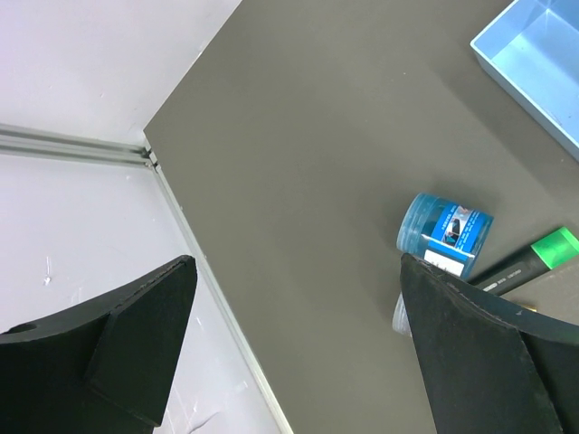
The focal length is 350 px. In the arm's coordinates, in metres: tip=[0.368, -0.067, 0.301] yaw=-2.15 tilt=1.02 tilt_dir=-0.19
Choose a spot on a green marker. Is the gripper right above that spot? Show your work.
Green marker: pixel (541, 257)
Going straight down, the gripper lands at: (420, 244)
Error right in the image ≈ 0.097 m
Error up in the image ≈ -0.012 m
Image right, in the arm's axes = (cos(yaw), sin(yaw)) = (cos(-2.15), sin(-2.15)) = (-0.547, -0.837)
Image up, in the arm's axes = (-sin(yaw), cos(yaw)) = (0.837, -0.547)
Move = error right · image right + error up · image up = 0.097 · (-0.547, -0.837) + (-0.012) · (0.837, -0.547) = (-0.063, -0.075) m
New position = tip + move = (0.368, -0.067) + (-0.063, -0.075) = (0.305, -0.142) m
Distance to move = √((-0.063)² + (-0.075)²) = 0.098 m
Lined up (within 0.02 m)? 0.098 ≥ 0.02, so no
